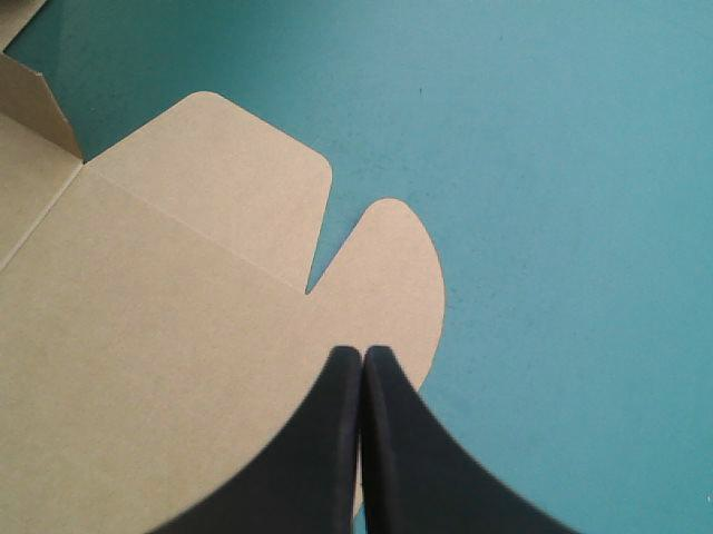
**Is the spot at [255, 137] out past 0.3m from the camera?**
yes

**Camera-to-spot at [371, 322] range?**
About 0.386m.

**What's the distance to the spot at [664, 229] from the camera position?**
Around 0.433m.

